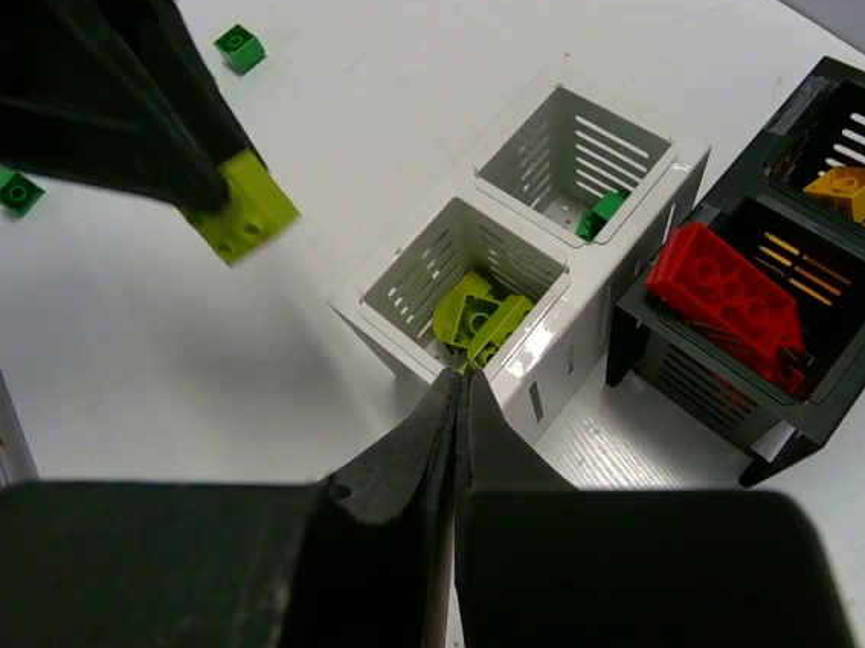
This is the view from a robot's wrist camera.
Confirm or deny: the green lego at (x=238, y=44) is wider than 2 cm. True or false?
Answer: True.
Can you tell me which is farther away, the black container at (x=859, y=281) or the green lego at (x=238, y=44)?
Answer: The green lego.
I'd like to know the distance between the green lego at (x=238, y=44) and the white container at (x=499, y=217).
Answer: About 39.9 cm.
From where this photo was taken, how far away is the white container at (x=499, y=217)?
Answer: About 30.7 cm.
